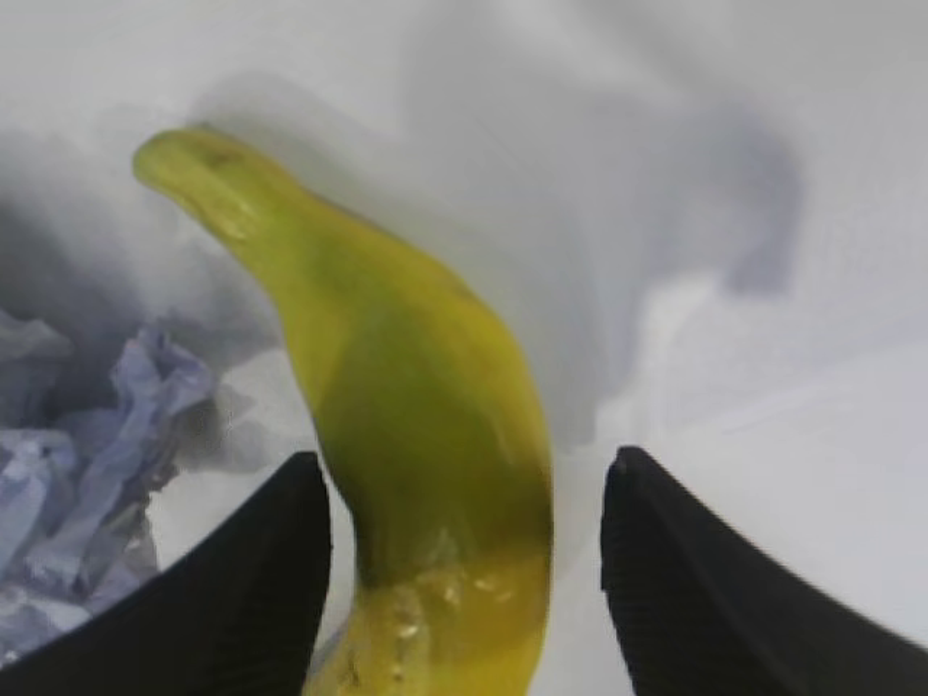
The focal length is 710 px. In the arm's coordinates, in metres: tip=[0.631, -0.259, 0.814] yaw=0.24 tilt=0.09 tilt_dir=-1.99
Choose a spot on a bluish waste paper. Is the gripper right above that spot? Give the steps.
Bluish waste paper: pixel (79, 471)
Going straight down, the gripper lands at: (459, 469)
Gap right in the picture ≈ -0.054 m
Gap up in the picture ≈ 0.011 m
Picture right, in the arm's axes = (cos(yaw), sin(yaw)) = (cos(0.24), sin(0.24)) = (0.971, 0.238)
Picture up, in the arm's axes = (-sin(yaw), cos(yaw)) = (-0.238, 0.971)
Move = gap right · picture right + gap up · picture up = -0.054 · (0.971, 0.238) + 0.011 · (-0.238, 0.971) = (-0.055, -0.002) m
Goal = tip + move = (0.631, -0.259) + (-0.055, -0.002) = (0.576, -0.261) m
Length of the move = √((-0.055)² + (-0.002)²) = 0.055 m
Lined up (within 0.02 m)? 0.055 ≥ 0.02, so no
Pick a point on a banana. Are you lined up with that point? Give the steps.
Banana: pixel (413, 377)
Going straight down, the gripper lands at: (459, 469)
Gap right in the picture ≈ -0.006 m
Gap up in the picture ≈ 0.025 m
Picture right, in the arm's axes = (cos(yaw), sin(yaw)) = (cos(0.24), sin(0.24)) = (0.971, 0.238)
Picture up, in the arm's axes = (-sin(yaw), cos(yaw)) = (-0.238, 0.971)
Move = gap right · picture right + gap up · picture up = -0.006 · (0.971, 0.238) + 0.025 · (-0.238, 0.971) = (-0.012, 0.023) m
Goal = tip + move = (0.631, -0.259) + (-0.012, 0.023) = (0.619, -0.236) m
Length of the move = √((-0.012)² + 0.023²) = 0.026 m
Lined up (within 0.02 m)? 0.026 ≥ 0.02, so no
